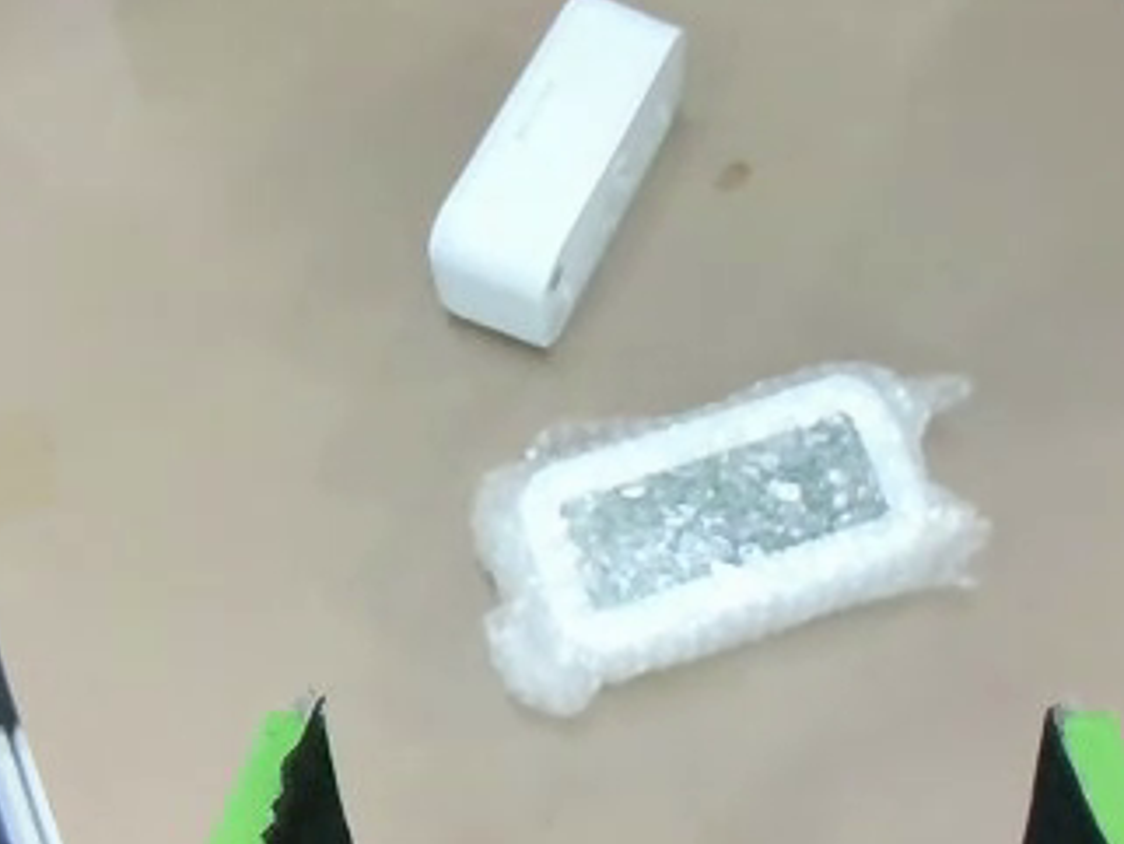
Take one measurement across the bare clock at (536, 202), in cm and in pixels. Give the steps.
Real size ≈ 13.9 cm
Opposite edges: (473, 325), (636, 11)
Apparent size = sqrt((636 - 473)^2 + (325 - 11)^2) = 354 px
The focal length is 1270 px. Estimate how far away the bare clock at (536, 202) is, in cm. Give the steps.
Depth = focal length * real size / apparent size = 1270 * 13.9 / 354 = 49.9 cm
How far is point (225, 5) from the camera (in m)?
0.58
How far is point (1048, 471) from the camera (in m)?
0.49
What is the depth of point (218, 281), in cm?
52.1
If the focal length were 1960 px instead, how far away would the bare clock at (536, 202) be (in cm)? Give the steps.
Depth = focal length * real size / apparent size = 1960 * 13.9 / 354 = 77.0 cm
